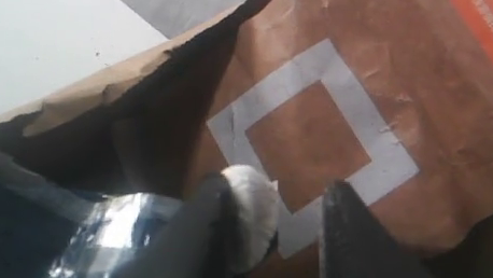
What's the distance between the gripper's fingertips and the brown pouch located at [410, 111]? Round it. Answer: 11 centimetres
